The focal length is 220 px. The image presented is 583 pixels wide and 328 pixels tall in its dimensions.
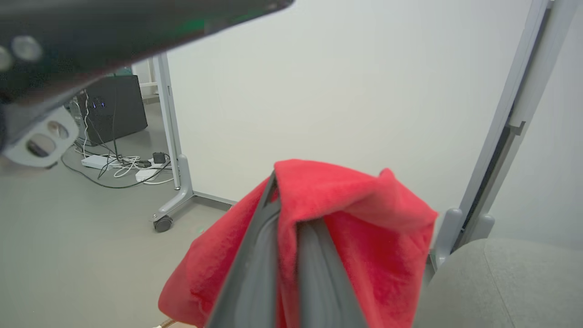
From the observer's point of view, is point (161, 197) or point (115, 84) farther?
point (115, 84)

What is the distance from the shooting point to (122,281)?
646 mm

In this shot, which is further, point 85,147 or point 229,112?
point 85,147

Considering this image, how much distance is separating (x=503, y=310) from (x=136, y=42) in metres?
0.445

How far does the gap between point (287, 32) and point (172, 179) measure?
3.194 ft

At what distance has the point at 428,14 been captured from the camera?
18.79 inches

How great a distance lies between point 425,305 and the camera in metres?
0.432

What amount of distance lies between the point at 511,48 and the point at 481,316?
529 millimetres

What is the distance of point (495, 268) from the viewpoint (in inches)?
12.55

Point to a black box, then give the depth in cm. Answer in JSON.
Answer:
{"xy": [115, 106], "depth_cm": 176.1}

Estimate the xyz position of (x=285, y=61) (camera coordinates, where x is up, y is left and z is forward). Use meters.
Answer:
(0.284, 0.011, 0.624)

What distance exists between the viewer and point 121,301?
59.0 centimetres

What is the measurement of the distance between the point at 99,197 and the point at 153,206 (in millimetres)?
305

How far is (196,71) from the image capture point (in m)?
0.733

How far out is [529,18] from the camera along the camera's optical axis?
42.0cm

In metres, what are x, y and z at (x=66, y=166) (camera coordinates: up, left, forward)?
(-0.020, 1.359, 1.314)

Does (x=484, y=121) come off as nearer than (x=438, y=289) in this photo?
No

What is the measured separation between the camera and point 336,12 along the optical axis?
0.537m
